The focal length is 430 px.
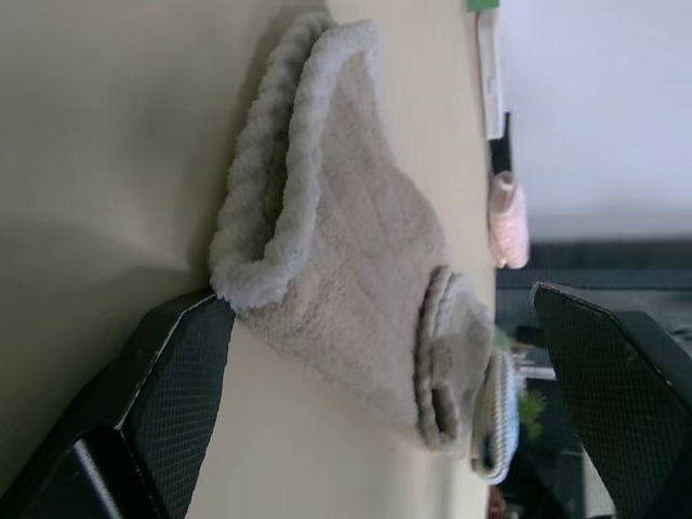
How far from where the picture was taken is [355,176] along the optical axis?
134mm

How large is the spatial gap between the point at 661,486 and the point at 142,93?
105 mm

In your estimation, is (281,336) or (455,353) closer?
(281,336)

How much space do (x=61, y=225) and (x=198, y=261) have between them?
27 mm

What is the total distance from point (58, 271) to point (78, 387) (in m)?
0.02

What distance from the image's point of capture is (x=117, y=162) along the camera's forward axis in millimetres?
72

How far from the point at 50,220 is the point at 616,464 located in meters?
0.10

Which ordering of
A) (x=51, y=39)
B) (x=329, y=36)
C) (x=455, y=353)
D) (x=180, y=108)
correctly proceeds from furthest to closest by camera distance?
(x=455, y=353) → (x=329, y=36) → (x=180, y=108) → (x=51, y=39)

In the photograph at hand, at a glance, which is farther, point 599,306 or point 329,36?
point 329,36

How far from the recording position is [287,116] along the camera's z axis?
3.96 inches

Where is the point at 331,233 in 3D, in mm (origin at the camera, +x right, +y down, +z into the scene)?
(-4, -8, 116)

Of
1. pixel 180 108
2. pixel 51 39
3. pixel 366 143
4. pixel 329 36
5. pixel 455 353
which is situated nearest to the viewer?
pixel 51 39

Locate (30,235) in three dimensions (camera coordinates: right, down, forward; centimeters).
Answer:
(-4.5, -0.4, 6.0)

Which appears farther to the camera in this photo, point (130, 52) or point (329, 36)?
point (329, 36)

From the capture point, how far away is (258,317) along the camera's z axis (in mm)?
94

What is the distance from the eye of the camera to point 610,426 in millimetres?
71

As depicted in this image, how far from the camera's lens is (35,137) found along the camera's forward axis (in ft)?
0.20

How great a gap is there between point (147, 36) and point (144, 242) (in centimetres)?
3.8

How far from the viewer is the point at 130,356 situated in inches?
2.55

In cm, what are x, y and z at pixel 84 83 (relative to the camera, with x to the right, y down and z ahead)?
(-4.2, -2.8, 6.7)

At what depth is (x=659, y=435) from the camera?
0.06m

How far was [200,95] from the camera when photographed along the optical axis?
87mm

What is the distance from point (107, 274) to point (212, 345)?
0.02 meters
